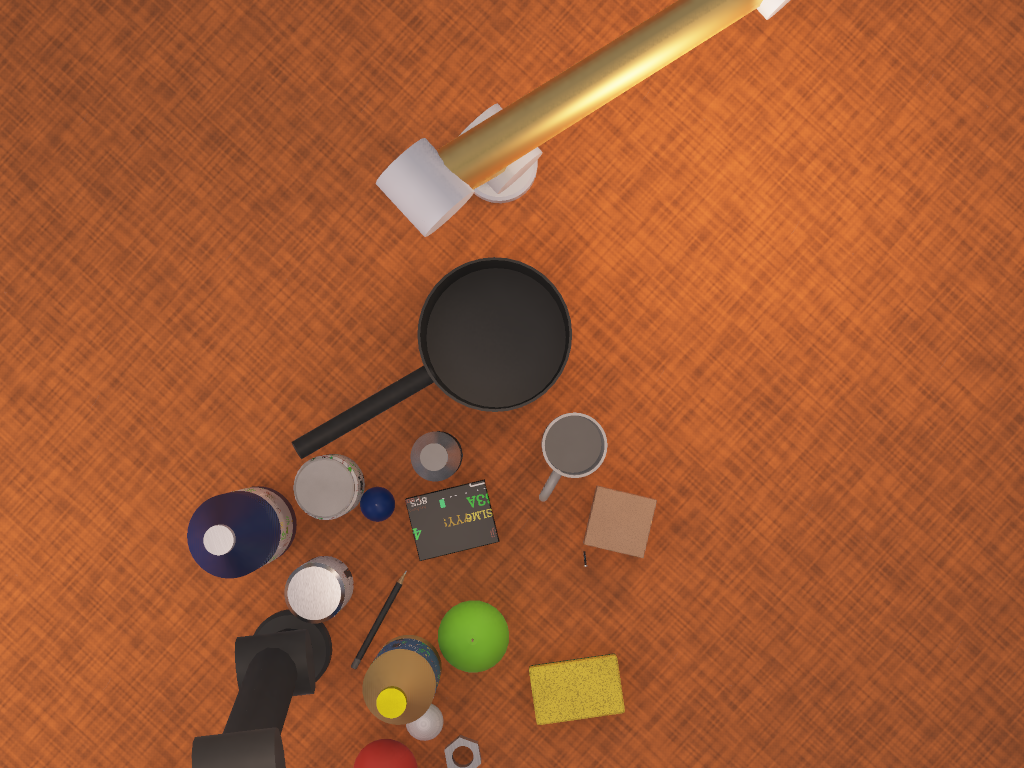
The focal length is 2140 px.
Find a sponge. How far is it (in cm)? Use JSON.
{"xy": [576, 689], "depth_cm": 240.6}
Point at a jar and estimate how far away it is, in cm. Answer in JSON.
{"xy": [329, 486], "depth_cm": 231.6}
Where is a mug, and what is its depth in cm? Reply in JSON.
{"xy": [572, 448], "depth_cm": 243.2}
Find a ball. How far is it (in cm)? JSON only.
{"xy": [427, 724], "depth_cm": 239.0}
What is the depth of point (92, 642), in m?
2.44
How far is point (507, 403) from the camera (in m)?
2.43
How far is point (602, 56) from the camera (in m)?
2.15
